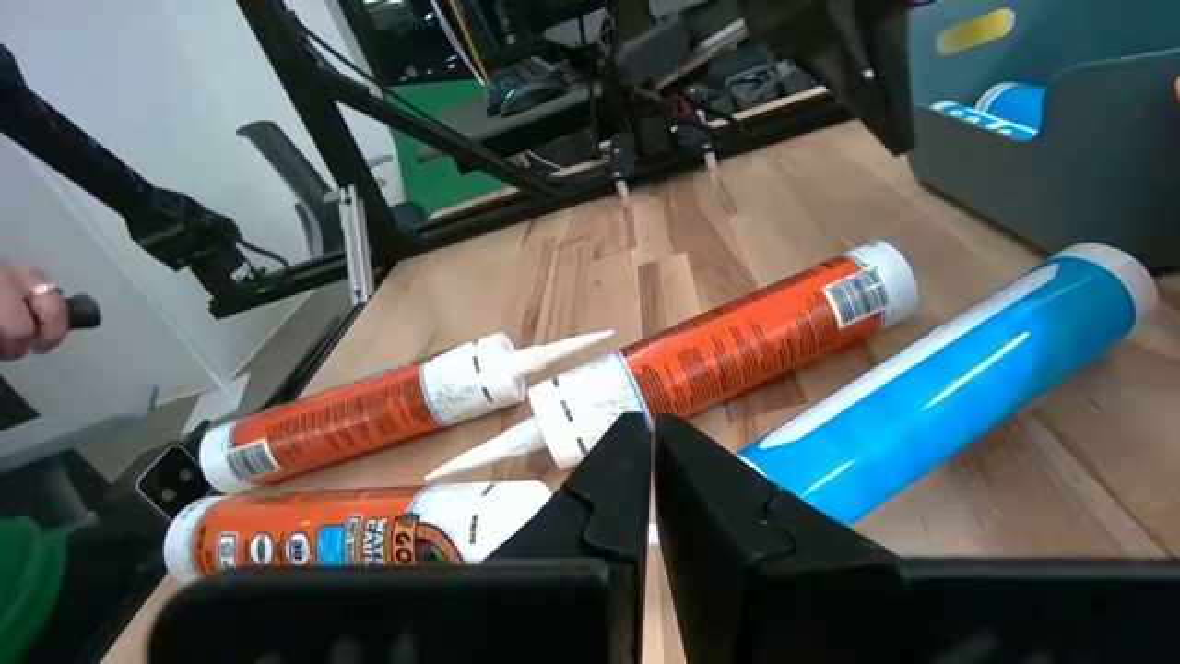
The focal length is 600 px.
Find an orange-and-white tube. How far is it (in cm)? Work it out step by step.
Pixel: (365, 415)
Opposite edges: (204, 469), (612, 333)
Size in the image = √((612 - 204)² + (469 - 333)²) = 430 px
True size ≈ 29.3 cm
Distance = focal length · true size / size in the image = 600 · 29.3 / 430 = 40.9 cm
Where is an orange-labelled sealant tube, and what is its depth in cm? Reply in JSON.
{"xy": [448, 522], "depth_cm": 26.7}
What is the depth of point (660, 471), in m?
0.093
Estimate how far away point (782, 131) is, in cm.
71.4
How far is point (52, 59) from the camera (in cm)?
238.8
